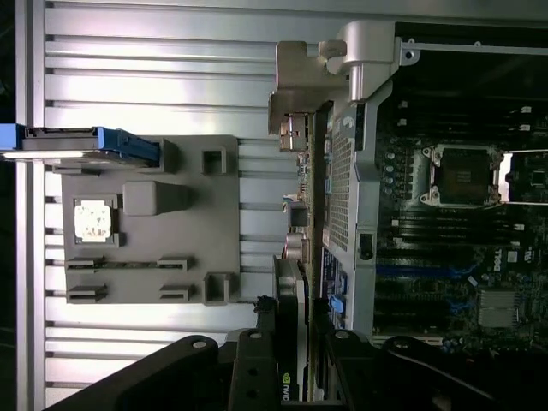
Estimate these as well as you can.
1. Can you tell whether the CPU socket is broader than 6.5 cm? (yes/no)
Yes
2. Depth to the CPU socket, please. [cm]
40.0 cm
